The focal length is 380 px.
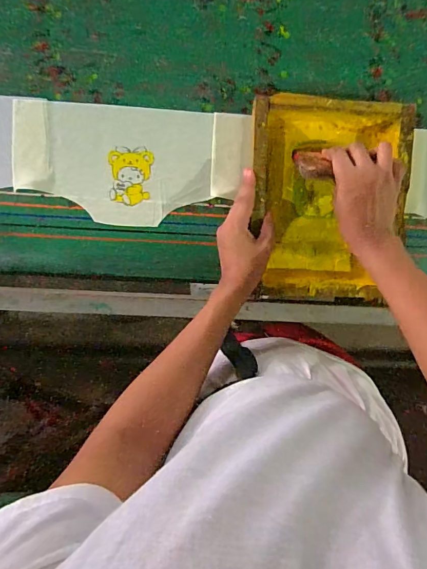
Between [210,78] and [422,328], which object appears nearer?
[422,328]

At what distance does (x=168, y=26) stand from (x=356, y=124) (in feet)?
1.08

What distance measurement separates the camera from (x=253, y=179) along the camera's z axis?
56.7 centimetres

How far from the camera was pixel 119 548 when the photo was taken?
0.748 ft

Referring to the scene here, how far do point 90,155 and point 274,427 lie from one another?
478 mm

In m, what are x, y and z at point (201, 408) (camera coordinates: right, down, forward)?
(-0.014, 0.150, 0.464)

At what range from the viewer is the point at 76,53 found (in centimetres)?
57.7

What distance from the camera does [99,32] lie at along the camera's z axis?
1.898 ft

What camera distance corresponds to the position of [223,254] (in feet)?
1.84

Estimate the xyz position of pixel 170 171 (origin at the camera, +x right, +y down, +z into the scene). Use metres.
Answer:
(-0.069, -0.180, 0.604)

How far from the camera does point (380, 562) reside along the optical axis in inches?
9.02

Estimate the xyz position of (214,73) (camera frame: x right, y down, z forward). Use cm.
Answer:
(0.1, -33.1, 59.4)

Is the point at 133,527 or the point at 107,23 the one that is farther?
the point at 107,23

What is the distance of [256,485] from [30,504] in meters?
0.19

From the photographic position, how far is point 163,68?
23.43 inches

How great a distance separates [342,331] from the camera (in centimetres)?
73.3

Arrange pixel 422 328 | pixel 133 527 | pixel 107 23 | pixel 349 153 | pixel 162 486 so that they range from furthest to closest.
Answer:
1. pixel 107 23
2. pixel 349 153
3. pixel 422 328
4. pixel 162 486
5. pixel 133 527

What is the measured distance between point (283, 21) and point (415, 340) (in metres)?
0.50

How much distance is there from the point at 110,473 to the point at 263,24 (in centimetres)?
64.1

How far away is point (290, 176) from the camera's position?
0.61 m

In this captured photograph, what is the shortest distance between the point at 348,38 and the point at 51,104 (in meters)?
0.47

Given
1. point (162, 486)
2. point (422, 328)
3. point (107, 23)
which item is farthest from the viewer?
point (107, 23)
